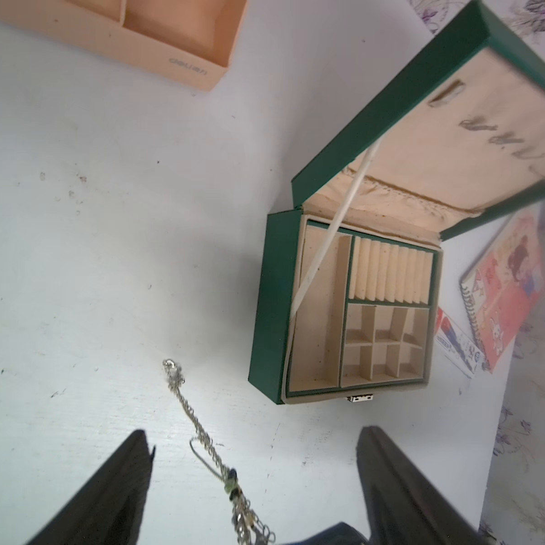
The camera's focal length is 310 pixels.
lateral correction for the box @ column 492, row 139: 7.4 inches right.
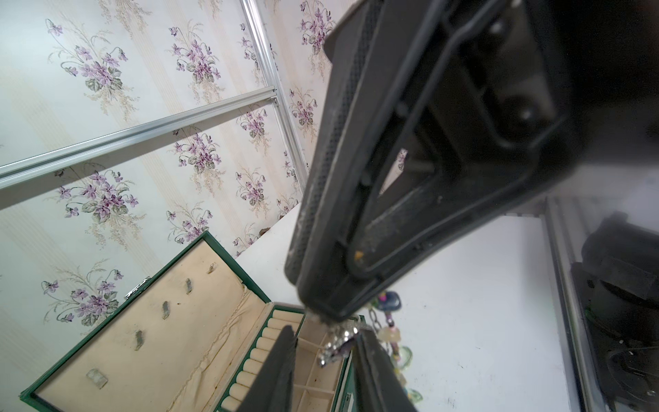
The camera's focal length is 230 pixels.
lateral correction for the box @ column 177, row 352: 7.9 inches left.
